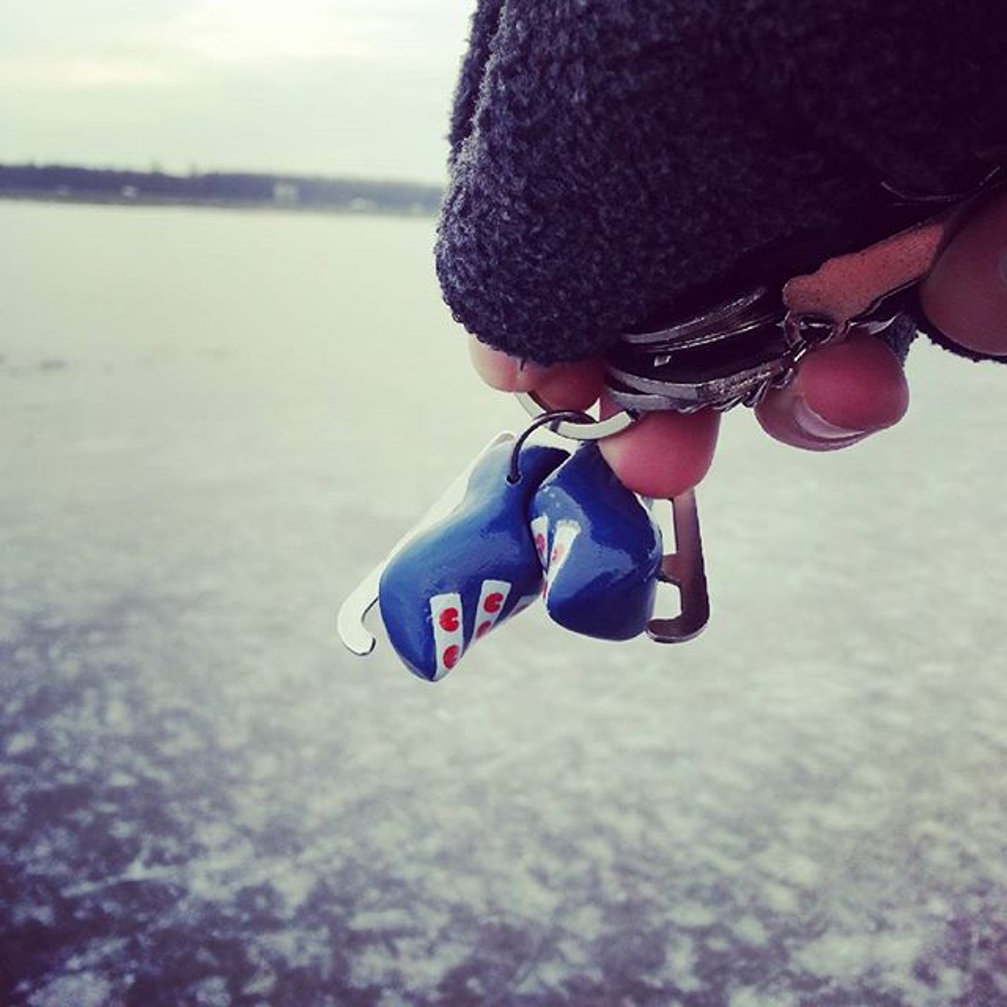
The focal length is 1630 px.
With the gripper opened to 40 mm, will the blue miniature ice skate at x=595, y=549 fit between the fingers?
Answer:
Yes
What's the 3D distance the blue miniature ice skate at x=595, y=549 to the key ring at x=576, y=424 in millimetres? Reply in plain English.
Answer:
Approximately 18 mm.
